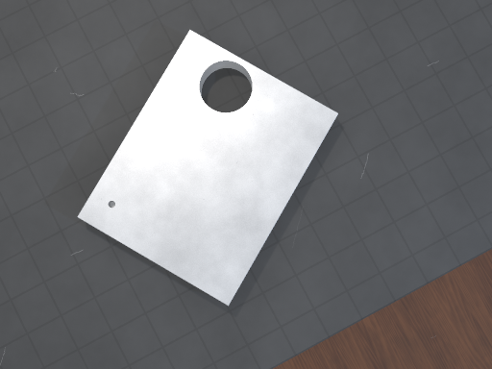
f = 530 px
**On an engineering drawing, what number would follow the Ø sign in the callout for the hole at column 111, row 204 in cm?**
Roughly 0.7 centimetres.

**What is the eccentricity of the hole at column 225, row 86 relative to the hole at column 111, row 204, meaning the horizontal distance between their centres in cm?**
Roughly 15.4 centimetres.

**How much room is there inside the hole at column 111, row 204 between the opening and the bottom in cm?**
Roughly 0.8 centimetres.

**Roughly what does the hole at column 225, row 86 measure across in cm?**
Roughly 5.0 centimetres.

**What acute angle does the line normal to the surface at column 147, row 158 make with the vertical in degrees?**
Roughly 0°.

